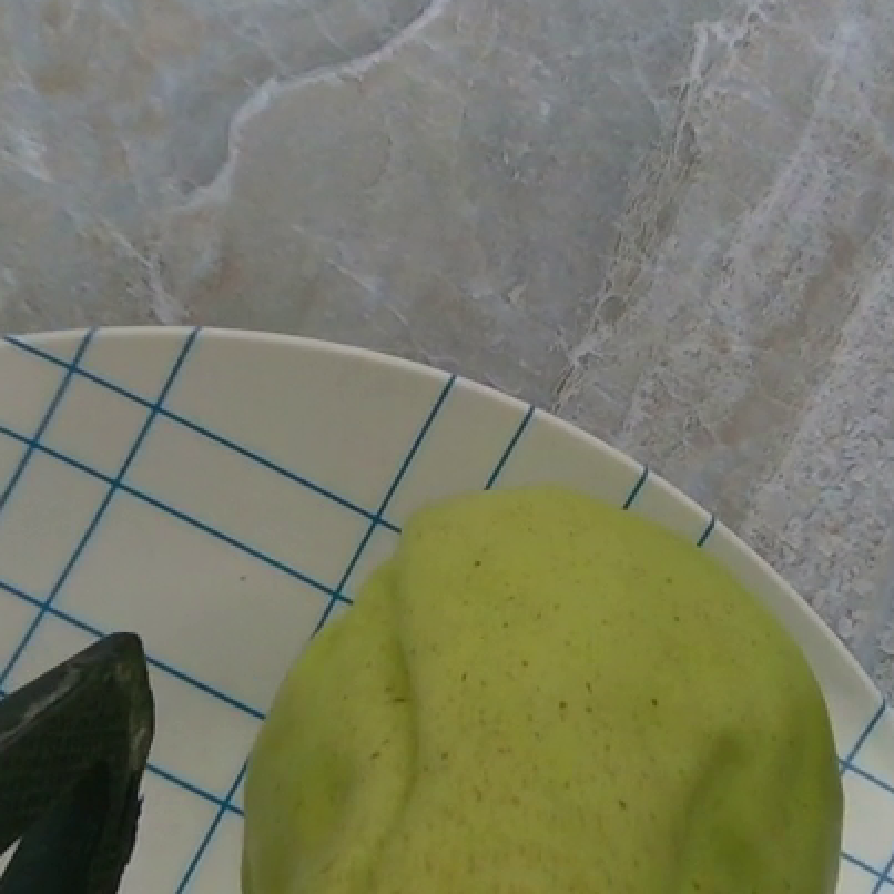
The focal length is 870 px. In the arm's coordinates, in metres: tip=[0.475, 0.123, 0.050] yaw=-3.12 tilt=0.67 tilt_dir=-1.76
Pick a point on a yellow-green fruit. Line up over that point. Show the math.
Yellow-green fruit: at (546, 717)
Where the gripper would land: (528, 680)
Error right in the picture ≈ -0.002 m
Error up in the picture ≈ 0.001 m
Picture right, in the arm's axes = (cos(yaw), sin(yaw)) = (cos(-3.12), sin(-3.12)) = (-1.000, -0.022)
Picture up, in the arm's axes = (-sin(yaw), cos(yaw)) = (0.022, -1.000)
Move = error right · picture right + error up · picture up = -0.002 · (-1.000, -0.022) + 0.001 · (0.022, -1.000) = (0.002, -0.001) m
New position = tip + move = (0.475, 0.123) + (0.002, -0.001) = (0.477, 0.122) m
Length of the move = √(0.002² + (-0.001)²) = 0.002 m
Lined up to begin with (within 0.02 m)? 0.002 < 0.02, so yes
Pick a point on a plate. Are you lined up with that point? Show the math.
Plate: at (58, 473)
Where the gripper would land: (528, 680)
Error right in the picture ≈ -0.061 m
Error up in the picture ≈ 0.024 m
Picture right, in the arm's axes = (cos(yaw), sin(yaw)) = (cos(-3.12), sin(-3.12)) = (-1.000, -0.022)
Picture up, in the arm's axes = (-sin(yaw), cos(yaw)) = (0.022, -1.000)
Move = error right · picture right + error up · picture up = -0.061 · (-1.000, -0.022) + 0.024 · (0.022, -1.000) = (0.062, -0.023) m
New position = tip + move = (0.475, 0.123) + (0.062, -0.023) = (0.537, 0.100) m
Length of the move = √(0.062² + (-0.023)²) = 0.066 m
Lined up (within 0.02 m)? 0.066 ≥ 0.02, so no
